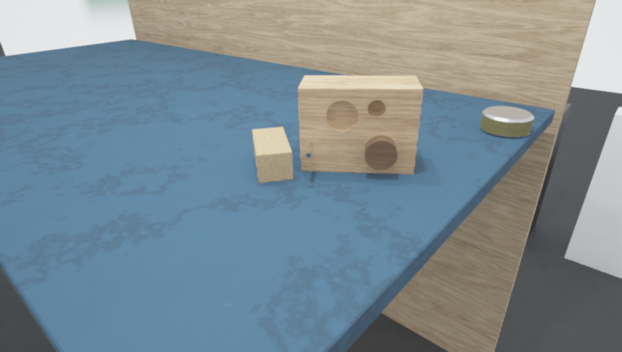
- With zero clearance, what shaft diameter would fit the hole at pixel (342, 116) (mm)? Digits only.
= 45
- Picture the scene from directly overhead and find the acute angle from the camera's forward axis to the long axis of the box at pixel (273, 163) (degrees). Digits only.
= 10
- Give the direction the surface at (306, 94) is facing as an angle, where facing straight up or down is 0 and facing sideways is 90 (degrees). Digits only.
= 90
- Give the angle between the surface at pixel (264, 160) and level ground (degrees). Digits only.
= 90
